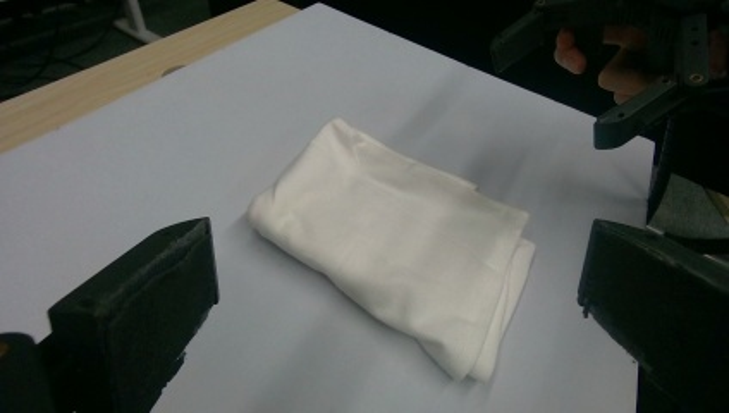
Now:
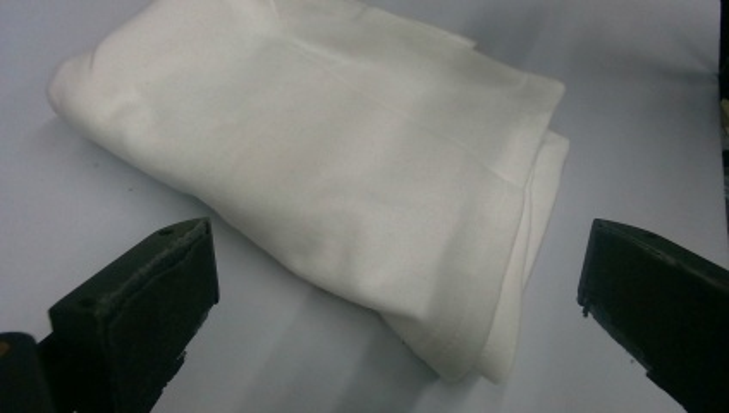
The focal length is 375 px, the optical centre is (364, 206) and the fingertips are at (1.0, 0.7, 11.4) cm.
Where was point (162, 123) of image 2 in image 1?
[308, 231]
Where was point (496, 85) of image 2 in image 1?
[488, 211]
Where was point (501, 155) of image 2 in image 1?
[490, 254]
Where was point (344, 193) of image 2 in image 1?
[402, 274]
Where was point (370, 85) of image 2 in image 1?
[414, 209]
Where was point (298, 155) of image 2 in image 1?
[378, 252]
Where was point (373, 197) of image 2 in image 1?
[417, 276]
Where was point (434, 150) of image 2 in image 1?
[451, 250]
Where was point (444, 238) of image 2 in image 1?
[456, 301]
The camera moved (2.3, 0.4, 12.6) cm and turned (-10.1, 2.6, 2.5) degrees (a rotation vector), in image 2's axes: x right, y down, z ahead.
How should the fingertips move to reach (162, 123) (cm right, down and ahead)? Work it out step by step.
In image 1: (308, 231)
Lens distortion: small
Corrected for the turn = (308, 231) rotated by (10.1, -2.6, -2.5) degrees = (290, 167)
Disparity in x = 290 − 162 = 128 px
Pixels from centre = 290 − 364 = -74 px
Depth = (focal length × move right − pixels from centre × move ahead) / disparity = (375 × 2.3 − (-74) × 12.6) / 128 = (862.5 − (-932.4)) / 128 = 1794.9 / 128 = 14.0 cm
Right of the camera = (x − centre x) × depth / focal length = (162 − 364) × 14.0 / 375 = -7.5 cm
Down from the camera = (y − centre y) × depth / focal length = (123 − 206) × 14.0 / 375 = -3.1 cm
From the fingertips = (right, down, depth) − fingertips = (-7.5, -3.1, 14.0) − (1.0, 0.7, 11.4) = (-8.5, -3.8, 2.6) cm
Would the fingertips close on that exact spot? no
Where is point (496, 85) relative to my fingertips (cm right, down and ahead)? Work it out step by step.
In image 1: (488, 211)
Lens distortion: small
Corrected for the turn = (488, 211) rotated by (10.1, -2.6, -2.5) degrees = (470, 140)
Disparity in y = 140 − 85 = 55 px
Pixels from centre = 140 − 206 = -66 px
Depth = (focal length × move down − pixels from centre × move ahead) / disparity = (375 × 0.4 − (-66) × 12.6) / 55 = (150 − (-831.6)) / 55 = 981.6 / 55 = 17.8 cm
Right of the camera = (x − centre x) × depth / focal length = (496 − 364) × 17.8 / 375 = 6.3 cm
Down from the camera = (y − centre y) × depth / focal length = (85 − 206) × 17.8 / 375 = -5.7 cm
From the fingertips = (right, down, depth) − fingertips = (6.3, -5.7, 17.8) − (1.0, 0.7, 11.4) = (5.3, -6.4, 6.4) cm
Would the fingertips close on that exact spot? no
